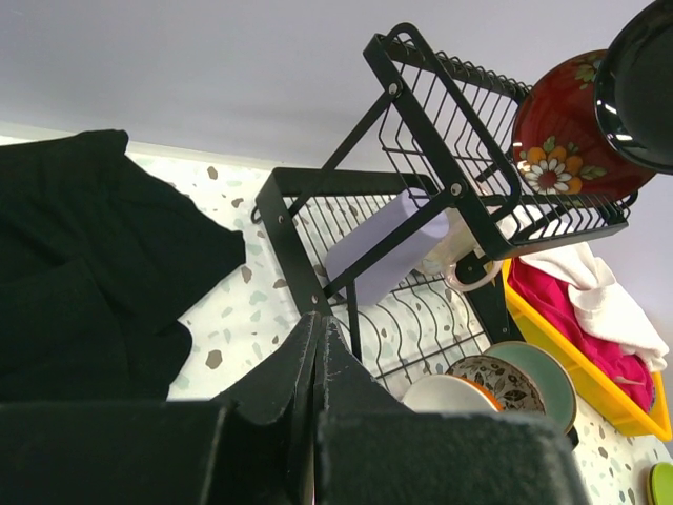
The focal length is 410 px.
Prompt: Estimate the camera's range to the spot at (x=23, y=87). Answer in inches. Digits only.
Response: 14.6

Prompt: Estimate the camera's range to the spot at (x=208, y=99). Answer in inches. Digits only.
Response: 17.6

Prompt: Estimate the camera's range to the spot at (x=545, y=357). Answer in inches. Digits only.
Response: 18.1

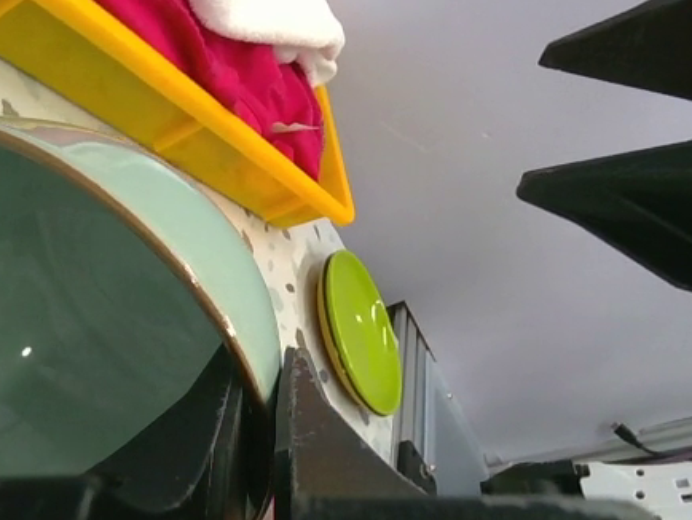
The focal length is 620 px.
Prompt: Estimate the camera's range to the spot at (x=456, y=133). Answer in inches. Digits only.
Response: 25.4

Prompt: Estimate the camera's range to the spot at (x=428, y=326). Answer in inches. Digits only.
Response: 30.6

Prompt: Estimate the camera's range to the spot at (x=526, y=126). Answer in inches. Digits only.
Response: 25.0

